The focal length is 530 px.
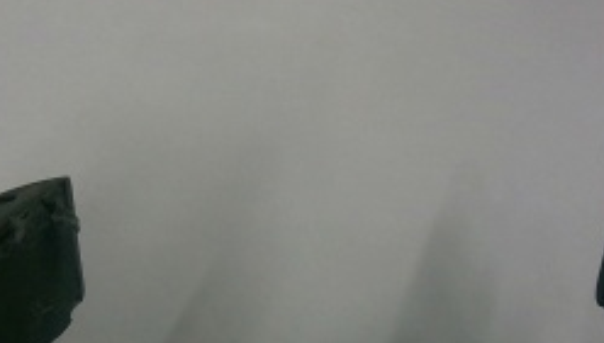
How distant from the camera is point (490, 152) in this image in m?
0.16

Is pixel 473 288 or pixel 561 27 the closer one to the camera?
pixel 473 288

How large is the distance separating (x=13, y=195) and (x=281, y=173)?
0.250 feet

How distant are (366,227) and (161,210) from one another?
0.180 ft

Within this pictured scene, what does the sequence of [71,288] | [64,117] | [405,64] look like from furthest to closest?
[405,64] → [64,117] → [71,288]

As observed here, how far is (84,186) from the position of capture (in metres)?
0.14

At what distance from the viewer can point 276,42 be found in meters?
0.17

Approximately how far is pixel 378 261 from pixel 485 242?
3.1cm

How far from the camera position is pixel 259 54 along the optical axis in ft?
0.55

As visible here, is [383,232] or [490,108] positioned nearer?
[383,232]

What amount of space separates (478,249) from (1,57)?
0.15 meters

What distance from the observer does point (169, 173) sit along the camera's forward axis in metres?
0.14

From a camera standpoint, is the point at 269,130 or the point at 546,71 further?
the point at 546,71

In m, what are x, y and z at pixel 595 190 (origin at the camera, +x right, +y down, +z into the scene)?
(0.087, 0.006, 0.158)

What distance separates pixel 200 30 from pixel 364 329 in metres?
0.11

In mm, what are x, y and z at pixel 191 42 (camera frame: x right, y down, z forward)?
(-35, -41, 168)

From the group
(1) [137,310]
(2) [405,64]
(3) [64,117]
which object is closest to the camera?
(1) [137,310]

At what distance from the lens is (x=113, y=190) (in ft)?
0.46

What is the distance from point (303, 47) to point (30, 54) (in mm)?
84

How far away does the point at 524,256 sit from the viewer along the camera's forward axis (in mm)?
145

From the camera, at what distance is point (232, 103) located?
0.16 meters

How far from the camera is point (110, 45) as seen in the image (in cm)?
16.4

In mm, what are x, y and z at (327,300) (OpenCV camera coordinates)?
(6, 32, 132)
